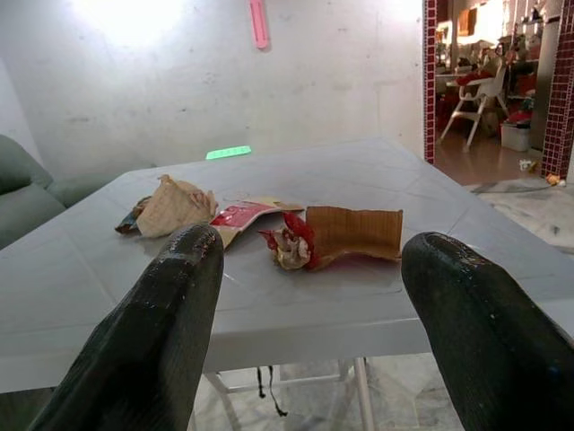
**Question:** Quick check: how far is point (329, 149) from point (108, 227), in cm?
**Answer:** 54.1 centimeters.

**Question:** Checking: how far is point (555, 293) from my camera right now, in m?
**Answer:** 0.297 meters.

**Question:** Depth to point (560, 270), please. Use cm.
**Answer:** 32.4 centimeters.

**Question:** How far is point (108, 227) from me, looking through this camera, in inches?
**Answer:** 25.1 inches.

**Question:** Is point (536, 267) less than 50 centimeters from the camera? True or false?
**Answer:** True.

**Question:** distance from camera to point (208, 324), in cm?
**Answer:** 8.8 centimeters.

